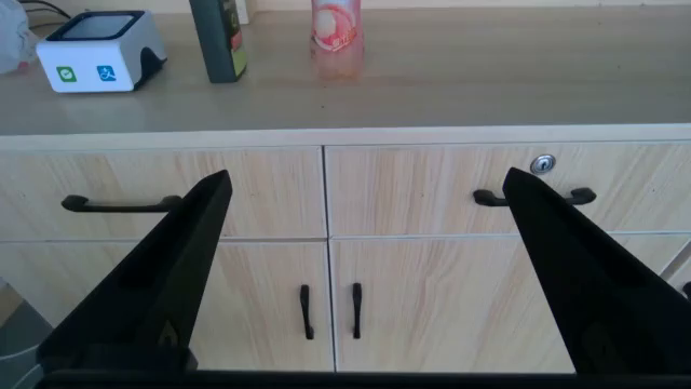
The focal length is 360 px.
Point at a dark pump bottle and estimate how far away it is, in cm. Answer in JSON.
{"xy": [224, 21], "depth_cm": 38.6}
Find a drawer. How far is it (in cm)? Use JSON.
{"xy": [402, 188], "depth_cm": 38.0}
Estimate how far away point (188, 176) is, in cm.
36.7
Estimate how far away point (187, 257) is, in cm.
8.7
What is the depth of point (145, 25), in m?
0.439
